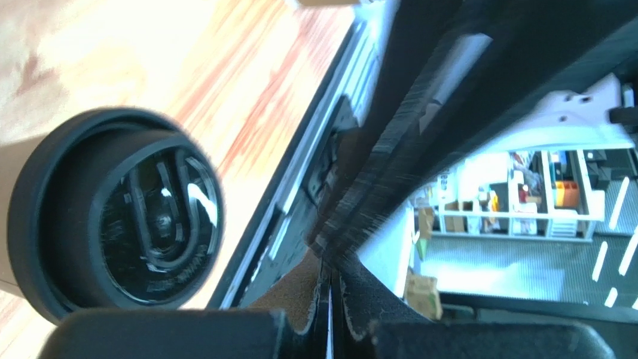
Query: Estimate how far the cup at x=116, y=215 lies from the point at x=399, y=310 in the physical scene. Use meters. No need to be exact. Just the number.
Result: 0.10
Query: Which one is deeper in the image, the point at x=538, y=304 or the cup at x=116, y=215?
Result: point at x=538, y=304
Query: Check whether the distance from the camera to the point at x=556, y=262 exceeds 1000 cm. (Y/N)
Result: N
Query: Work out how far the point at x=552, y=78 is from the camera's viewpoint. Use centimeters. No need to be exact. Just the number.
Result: 6
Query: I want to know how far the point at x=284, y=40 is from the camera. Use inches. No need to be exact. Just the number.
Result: 18
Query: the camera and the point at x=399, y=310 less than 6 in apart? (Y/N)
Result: Y
